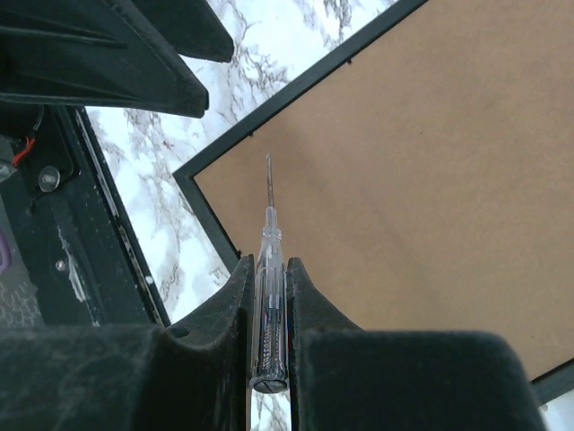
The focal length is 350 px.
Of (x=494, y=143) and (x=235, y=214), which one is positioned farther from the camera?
(x=235, y=214)

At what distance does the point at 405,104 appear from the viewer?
30.9cm

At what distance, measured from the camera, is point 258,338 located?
106 mm

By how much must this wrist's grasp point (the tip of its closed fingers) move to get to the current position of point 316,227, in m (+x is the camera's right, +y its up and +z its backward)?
(0.030, 0.011, -0.170)

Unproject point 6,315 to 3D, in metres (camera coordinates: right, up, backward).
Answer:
(-0.332, -0.114, -0.407)

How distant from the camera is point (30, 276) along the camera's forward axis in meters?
0.403

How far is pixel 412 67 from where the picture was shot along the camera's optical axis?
1.019 ft

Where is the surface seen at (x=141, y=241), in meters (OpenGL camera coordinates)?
(-0.159, -0.026, -0.374)

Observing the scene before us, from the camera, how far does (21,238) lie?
41.1 cm

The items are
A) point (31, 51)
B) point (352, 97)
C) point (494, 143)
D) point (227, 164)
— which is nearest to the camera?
point (31, 51)

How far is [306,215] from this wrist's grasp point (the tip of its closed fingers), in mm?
176

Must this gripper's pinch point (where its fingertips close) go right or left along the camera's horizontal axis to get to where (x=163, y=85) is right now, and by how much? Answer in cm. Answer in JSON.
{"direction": "left", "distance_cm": 4.2}

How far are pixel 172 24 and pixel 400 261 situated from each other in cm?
23.8

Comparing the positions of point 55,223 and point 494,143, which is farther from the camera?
point 55,223

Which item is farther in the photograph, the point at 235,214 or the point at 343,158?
the point at 235,214

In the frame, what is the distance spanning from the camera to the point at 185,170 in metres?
0.351

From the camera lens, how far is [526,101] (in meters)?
0.286

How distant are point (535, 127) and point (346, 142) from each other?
0.153 meters

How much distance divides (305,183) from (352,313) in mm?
123

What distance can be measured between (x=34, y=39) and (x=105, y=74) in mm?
24

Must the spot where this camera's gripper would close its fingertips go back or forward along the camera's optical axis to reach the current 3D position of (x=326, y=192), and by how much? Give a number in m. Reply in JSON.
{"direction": "forward", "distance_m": 0.170}

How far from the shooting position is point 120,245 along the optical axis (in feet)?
1.253

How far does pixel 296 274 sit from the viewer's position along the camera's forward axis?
0.119 meters

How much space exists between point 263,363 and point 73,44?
126 mm

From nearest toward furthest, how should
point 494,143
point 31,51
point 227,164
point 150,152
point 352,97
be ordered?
point 31,51 → point 494,143 → point 352,97 → point 227,164 → point 150,152

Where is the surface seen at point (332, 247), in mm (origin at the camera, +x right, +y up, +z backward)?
(38, -26, -314)

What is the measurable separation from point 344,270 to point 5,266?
400mm
